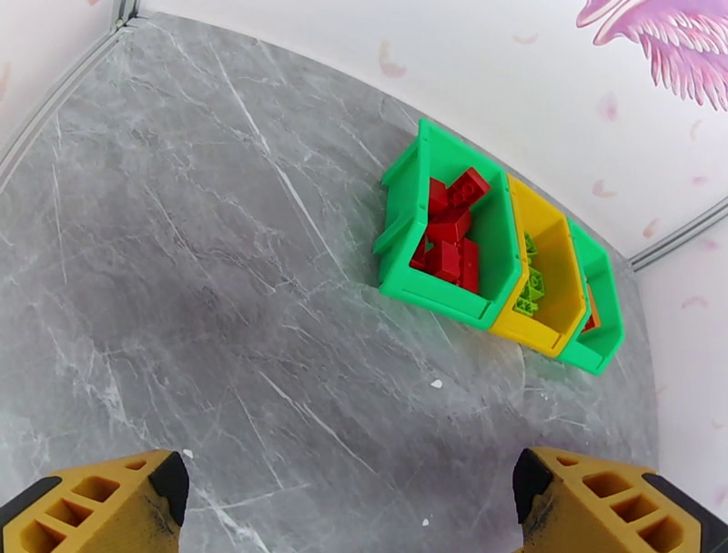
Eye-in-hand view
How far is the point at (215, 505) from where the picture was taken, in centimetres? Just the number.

21.2

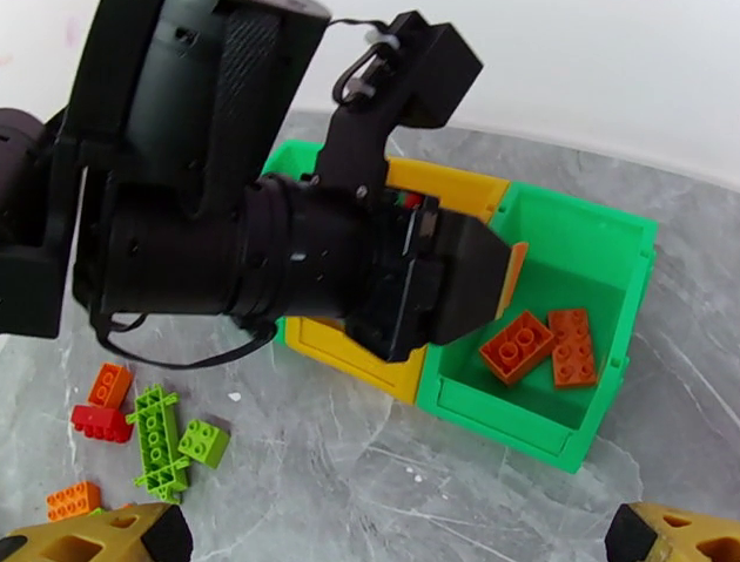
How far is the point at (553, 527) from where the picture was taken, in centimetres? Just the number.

27.9

